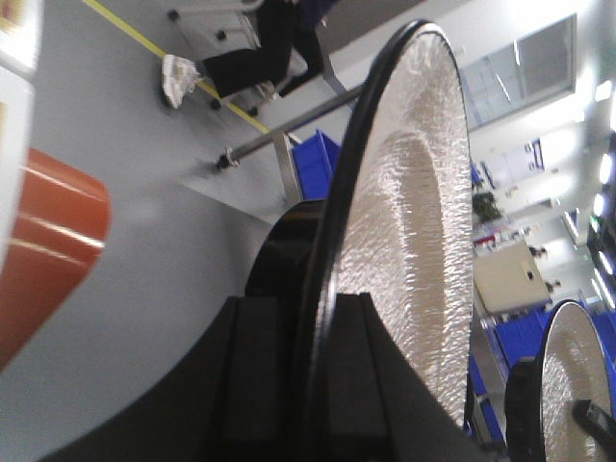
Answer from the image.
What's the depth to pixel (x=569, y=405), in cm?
Approx. 43.9 cm.
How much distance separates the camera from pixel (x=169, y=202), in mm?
Approx. 1860 mm.
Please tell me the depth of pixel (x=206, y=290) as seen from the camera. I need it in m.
Approx. 1.866 m.
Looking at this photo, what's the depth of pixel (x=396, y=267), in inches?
Approx. 7.6 in.
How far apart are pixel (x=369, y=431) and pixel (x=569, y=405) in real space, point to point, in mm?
Approx. 465 mm.
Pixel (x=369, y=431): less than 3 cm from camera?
No.
